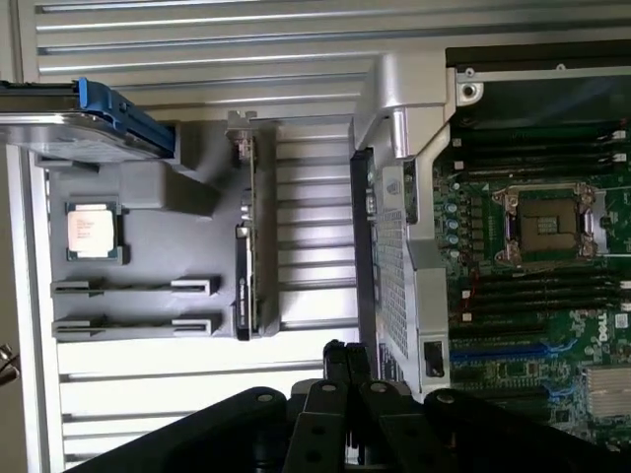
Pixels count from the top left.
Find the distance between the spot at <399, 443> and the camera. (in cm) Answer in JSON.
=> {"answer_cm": 7.9}
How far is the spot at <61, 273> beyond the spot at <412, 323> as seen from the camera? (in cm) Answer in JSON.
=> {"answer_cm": 15.0}
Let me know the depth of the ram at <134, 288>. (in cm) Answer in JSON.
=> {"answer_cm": 36.4}
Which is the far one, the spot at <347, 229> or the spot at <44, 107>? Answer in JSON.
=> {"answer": "spot at <347, 229>"}
